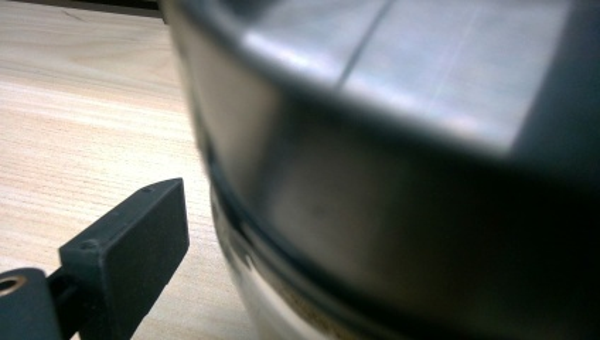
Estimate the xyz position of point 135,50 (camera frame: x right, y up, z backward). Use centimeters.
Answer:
(-17.3, 12.8, -32.3)

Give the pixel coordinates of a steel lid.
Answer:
(395, 163)

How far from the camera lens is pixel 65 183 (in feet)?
0.712

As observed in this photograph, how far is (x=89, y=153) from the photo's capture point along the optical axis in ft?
0.769

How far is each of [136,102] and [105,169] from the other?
0.075 metres

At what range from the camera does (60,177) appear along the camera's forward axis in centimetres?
22.0

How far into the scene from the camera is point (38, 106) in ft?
0.863

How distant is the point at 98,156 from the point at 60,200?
0.041m

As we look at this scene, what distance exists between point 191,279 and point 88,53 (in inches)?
11.08

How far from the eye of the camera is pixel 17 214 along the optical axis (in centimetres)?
20.0

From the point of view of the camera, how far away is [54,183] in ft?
0.711

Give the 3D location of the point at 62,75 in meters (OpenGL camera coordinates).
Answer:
(-0.225, 0.091, -0.291)

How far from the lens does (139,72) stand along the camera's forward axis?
11.79 inches

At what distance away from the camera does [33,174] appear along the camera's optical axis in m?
0.221

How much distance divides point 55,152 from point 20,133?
39mm

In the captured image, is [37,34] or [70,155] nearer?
[70,155]

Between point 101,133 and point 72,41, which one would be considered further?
point 72,41
